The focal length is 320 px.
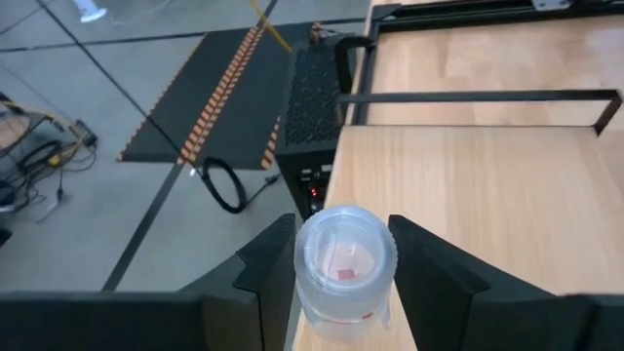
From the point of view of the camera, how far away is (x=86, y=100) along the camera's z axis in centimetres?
244.9

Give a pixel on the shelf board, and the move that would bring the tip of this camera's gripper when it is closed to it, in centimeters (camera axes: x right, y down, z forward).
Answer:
(487, 195), offset (11.0, -0.7, 10.7)

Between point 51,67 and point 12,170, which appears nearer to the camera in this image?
point 12,170

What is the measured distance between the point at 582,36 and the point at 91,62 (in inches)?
138.48

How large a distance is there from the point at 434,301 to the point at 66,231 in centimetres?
205.7

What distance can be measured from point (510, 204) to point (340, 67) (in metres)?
0.485

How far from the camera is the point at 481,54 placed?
0.543m

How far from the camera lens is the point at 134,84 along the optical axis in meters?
2.446

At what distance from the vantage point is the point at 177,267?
4.461 ft

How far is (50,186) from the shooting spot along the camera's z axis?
1.882 meters

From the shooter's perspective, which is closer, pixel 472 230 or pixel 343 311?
pixel 343 311

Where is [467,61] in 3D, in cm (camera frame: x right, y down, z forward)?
(26.3, -20.0, 53.8)

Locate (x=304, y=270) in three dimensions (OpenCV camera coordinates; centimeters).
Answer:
(-0.3, 2.6, 9.0)

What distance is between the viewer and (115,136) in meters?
2.075

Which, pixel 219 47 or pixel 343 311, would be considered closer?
pixel 343 311

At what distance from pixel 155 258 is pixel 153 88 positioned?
1.484 meters

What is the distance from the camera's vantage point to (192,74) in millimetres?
2346

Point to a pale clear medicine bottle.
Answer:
[347, 273]

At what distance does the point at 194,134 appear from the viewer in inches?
74.74
